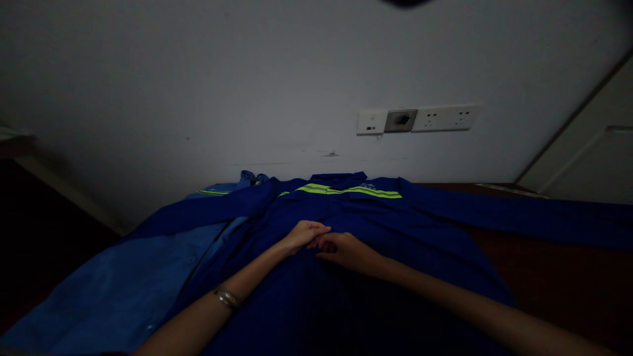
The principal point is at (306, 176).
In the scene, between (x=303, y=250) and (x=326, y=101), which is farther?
(x=326, y=101)

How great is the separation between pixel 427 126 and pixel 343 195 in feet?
1.28

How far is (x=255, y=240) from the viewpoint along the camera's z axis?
1.166 ft

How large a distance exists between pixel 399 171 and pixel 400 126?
21.1 centimetres

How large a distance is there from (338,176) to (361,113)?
299mm

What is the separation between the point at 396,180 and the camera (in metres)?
0.58

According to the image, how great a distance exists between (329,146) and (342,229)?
1.232 ft

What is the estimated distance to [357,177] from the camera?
0.60 m

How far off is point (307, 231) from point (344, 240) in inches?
3.39

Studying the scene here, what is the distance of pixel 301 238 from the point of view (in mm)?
317

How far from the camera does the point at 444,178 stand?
21.96 inches

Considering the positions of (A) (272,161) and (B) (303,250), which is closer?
(B) (303,250)

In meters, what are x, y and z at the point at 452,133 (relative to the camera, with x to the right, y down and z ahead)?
(0.472, -0.183, 0.493)

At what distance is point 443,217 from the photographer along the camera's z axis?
1.280ft

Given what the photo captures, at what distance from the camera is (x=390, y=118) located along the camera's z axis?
480mm

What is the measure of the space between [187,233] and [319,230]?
34.6cm

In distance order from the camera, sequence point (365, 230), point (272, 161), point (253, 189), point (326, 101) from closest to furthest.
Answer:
1. point (365, 230)
2. point (326, 101)
3. point (253, 189)
4. point (272, 161)

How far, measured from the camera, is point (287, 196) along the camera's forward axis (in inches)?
20.89

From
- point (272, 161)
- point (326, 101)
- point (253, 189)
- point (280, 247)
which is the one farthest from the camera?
point (272, 161)

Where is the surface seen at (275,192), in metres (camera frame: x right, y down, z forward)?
(-0.116, 0.080, 0.561)

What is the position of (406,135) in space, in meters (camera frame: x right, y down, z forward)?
(0.337, -0.181, 0.512)

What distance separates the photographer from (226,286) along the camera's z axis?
0.24m

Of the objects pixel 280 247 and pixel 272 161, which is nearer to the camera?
pixel 280 247
